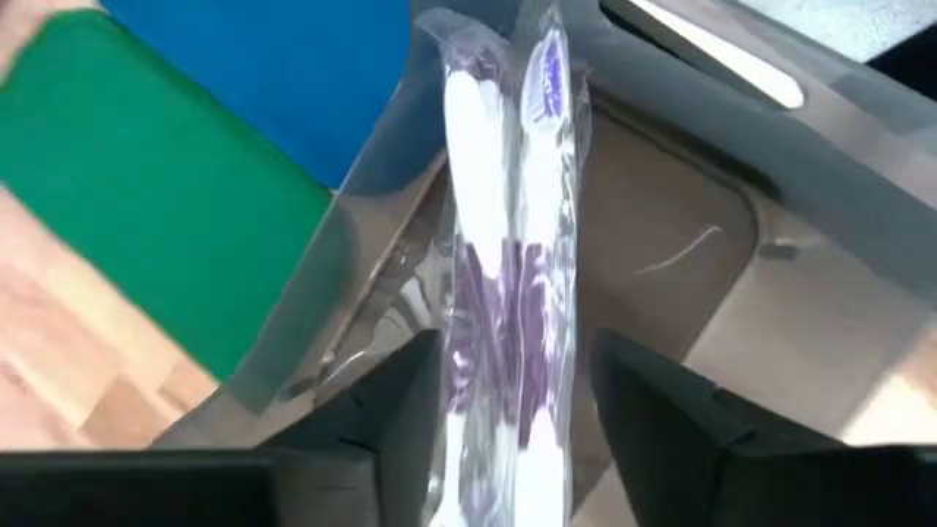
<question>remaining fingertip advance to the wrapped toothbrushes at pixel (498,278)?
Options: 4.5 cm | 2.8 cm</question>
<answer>2.8 cm</answer>
